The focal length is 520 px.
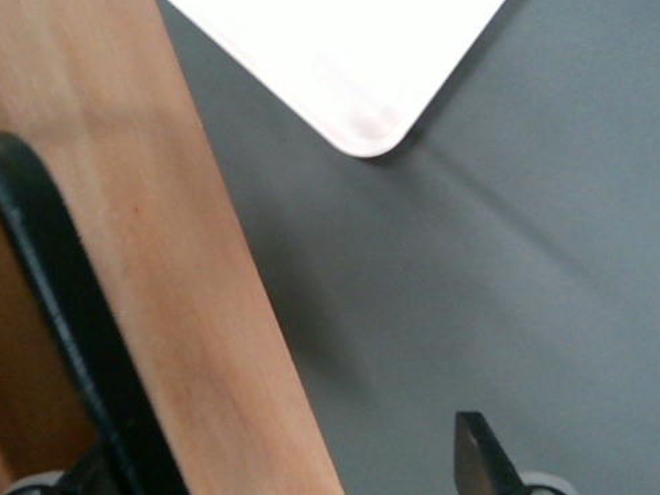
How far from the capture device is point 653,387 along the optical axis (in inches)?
12.76

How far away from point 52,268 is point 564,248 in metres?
0.29

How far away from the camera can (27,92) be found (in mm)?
149

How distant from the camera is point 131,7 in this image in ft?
0.63

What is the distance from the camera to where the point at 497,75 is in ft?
1.01

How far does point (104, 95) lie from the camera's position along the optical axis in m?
0.17

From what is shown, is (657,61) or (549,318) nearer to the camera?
(657,61)

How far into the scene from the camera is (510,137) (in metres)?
0.32

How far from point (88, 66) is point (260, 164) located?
23.6cm

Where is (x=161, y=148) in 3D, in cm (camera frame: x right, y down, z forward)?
(-6.1, -3.6, 18.7)

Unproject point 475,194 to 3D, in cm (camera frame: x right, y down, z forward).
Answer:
(9.4, -3.5, 33.7)

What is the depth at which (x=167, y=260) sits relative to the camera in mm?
175

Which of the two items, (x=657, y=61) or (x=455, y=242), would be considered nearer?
(x=657, y=61)

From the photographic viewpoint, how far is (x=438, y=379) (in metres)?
0.39

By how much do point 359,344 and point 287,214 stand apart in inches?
4.61

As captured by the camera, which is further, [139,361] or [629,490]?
[629,490]

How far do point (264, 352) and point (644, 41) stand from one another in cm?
25.3

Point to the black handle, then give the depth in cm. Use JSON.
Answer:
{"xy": [64, 310], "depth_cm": 11.2}
